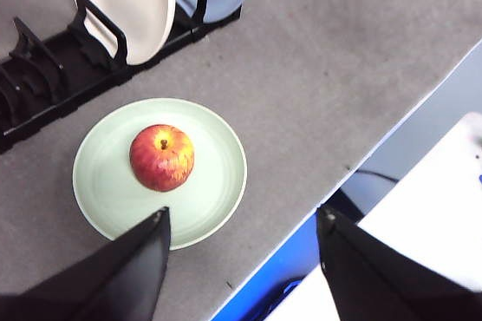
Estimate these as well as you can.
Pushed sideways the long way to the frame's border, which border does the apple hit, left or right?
Right.
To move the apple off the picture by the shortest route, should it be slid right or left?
Left.
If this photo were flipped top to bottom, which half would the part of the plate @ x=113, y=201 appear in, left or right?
Left.
